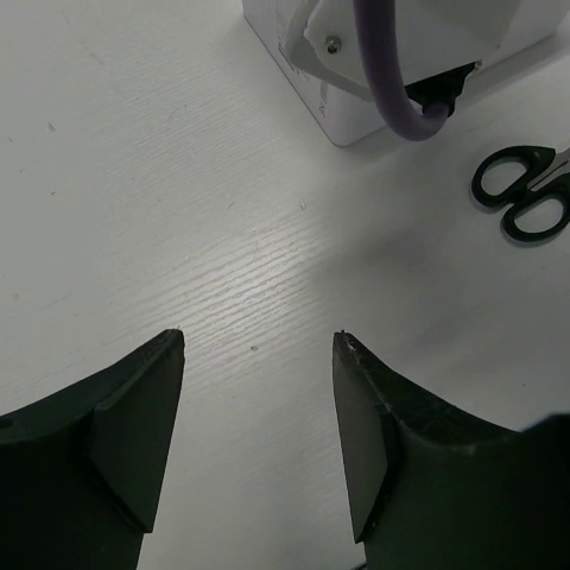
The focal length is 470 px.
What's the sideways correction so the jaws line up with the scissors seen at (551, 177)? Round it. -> Right by 7 inches
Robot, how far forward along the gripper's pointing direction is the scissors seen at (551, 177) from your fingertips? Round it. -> 6 inches
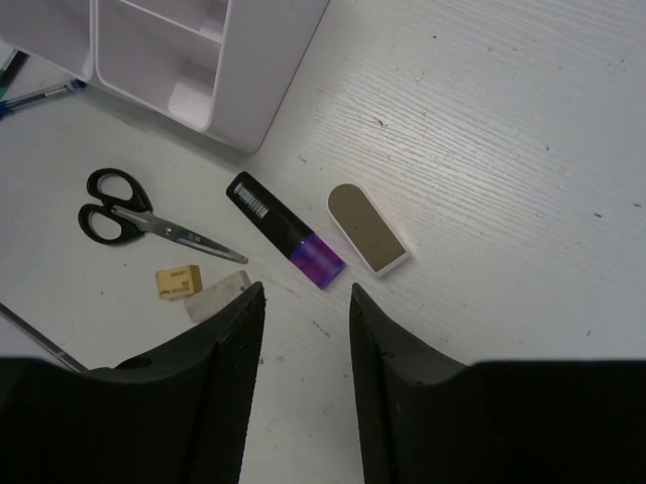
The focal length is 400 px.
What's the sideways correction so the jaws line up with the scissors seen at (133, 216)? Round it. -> Left by 6 inches
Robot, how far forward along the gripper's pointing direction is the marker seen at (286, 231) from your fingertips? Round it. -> 4 inches
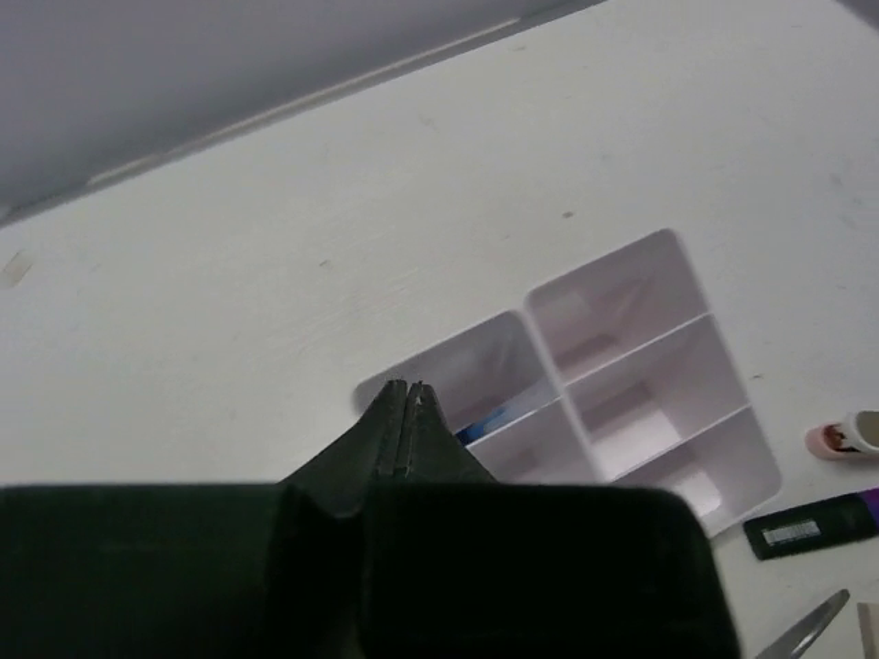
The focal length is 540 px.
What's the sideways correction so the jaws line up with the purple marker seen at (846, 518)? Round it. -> Right by 10 inches
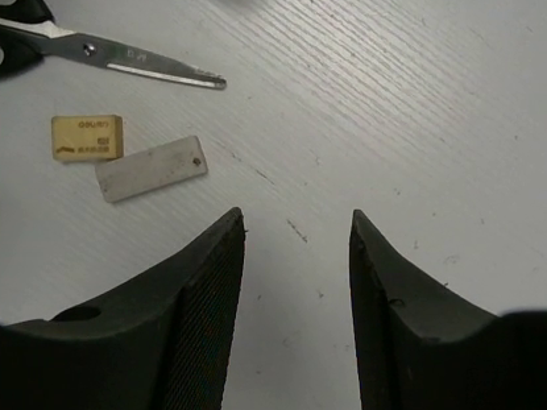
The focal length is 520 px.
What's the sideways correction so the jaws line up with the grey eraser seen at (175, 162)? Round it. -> Left by 3 inches
